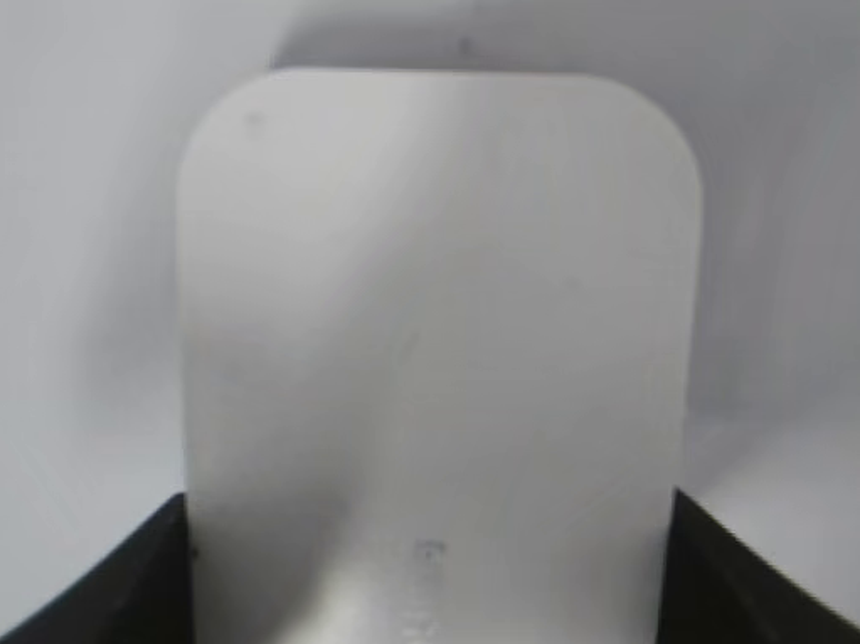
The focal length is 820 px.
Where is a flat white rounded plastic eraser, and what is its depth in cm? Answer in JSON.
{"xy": [435, 422], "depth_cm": 10.0}
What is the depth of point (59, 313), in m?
0.134
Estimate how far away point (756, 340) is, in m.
0.129
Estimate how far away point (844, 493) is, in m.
0.136
